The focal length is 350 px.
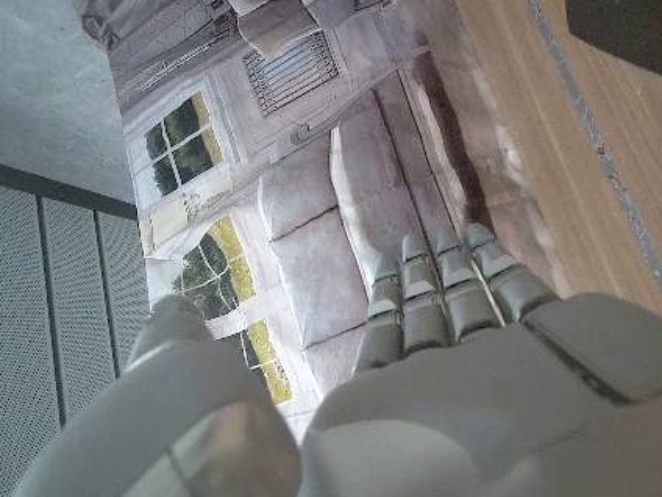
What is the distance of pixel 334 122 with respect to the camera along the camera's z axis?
67.5 cm

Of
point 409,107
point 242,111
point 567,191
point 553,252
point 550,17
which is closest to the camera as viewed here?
point 550,17

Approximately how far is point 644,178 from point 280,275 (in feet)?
1.770

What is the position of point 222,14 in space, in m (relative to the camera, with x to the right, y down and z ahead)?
(-0.247, -0.510, 0.925)

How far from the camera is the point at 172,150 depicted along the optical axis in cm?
89.7

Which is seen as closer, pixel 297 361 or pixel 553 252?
pixel 553 252

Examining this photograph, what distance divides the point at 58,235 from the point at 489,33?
1644 millimetres

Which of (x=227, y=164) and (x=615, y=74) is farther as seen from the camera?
(x=227, y=164)

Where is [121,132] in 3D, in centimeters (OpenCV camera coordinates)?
(-74.8, -38.5, 146.0)

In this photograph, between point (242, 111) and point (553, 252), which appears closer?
point (553, 252)

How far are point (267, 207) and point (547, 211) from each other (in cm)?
46.9

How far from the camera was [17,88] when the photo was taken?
48.63 inches

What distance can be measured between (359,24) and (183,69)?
446 mm

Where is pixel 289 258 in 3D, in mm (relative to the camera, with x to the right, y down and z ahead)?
(-67, 19, 642)

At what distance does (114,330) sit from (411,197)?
1.421 metres

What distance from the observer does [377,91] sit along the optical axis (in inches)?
24.97

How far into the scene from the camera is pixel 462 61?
59.7 cm

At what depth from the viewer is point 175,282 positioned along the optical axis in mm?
847

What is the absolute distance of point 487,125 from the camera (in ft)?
1.864

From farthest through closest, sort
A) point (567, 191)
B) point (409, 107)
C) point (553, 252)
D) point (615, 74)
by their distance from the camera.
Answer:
point (409, 107), point (553, 252), point (567, 191), point (615, 74)

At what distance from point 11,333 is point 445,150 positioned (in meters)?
1.456

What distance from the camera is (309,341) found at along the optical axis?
0.611 m

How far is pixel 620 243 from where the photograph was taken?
28.2 centimetres
